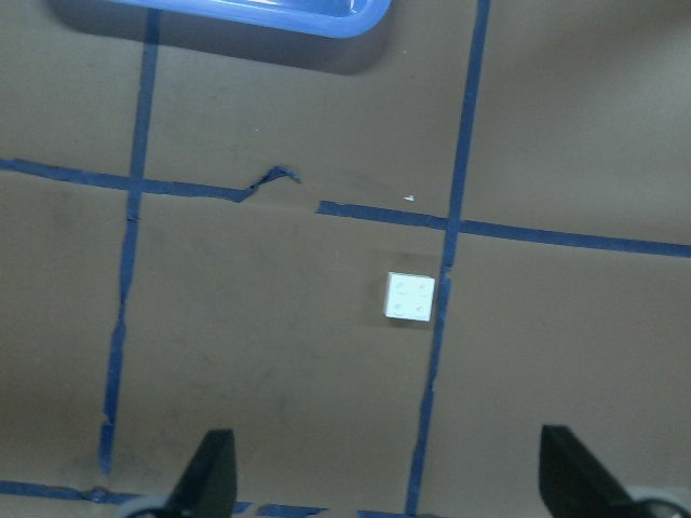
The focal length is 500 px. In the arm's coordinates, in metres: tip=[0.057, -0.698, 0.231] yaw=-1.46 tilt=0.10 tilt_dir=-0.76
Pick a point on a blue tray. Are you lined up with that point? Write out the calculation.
Blue tray: at (335, 18)
Where the gripper would land: (342, 327)
Offset right in the picture: about -0.004 m
Offset up in the picture: about 0.217 m
Picture right, in the arm's axes = (cos(yaw), sin(yaw)) = (cos(-1.46), sin(-1.46)) = (0.111, -0.994)
Picture up, in the arm's axes = (-sin(yaw), cos(yaw)) = (0.994, 0.111)
Move = offset right * picture right + offset up * picture up = -0.004 * (0.111, -0.994) + 0.217 * (0.994, 0.111) = (0.215, 0.028) m
New position = tip + move = (0.057, -0.698) + (0.215, 0.028) = (0.272, -0.670) m
Distance to move = sqrt(0.215^2 + 0.028^2) = 0.217 m
Lined up (within 0.02 m)? 0.217 >= 0.02, so no
